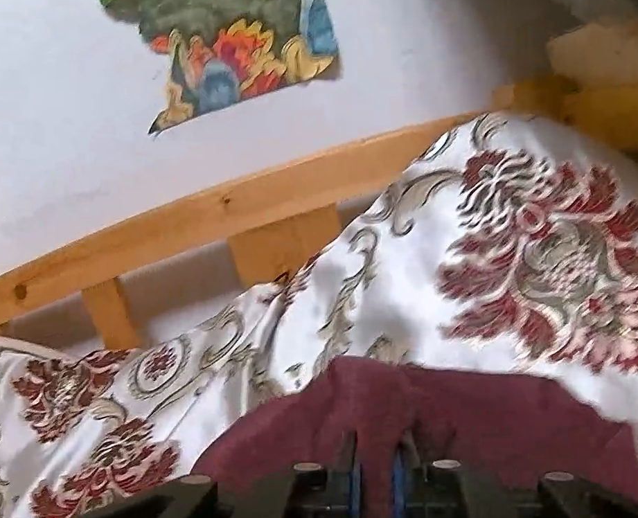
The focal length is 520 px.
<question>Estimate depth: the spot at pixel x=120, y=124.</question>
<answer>23.1 inches</answer>
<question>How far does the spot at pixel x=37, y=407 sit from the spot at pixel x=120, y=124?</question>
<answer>13.6 inches</answer>
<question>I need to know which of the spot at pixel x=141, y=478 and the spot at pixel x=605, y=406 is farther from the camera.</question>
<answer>The spot at pixel x=141, y=478</answer>
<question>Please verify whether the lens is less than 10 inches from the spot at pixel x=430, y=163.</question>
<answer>No</answer>
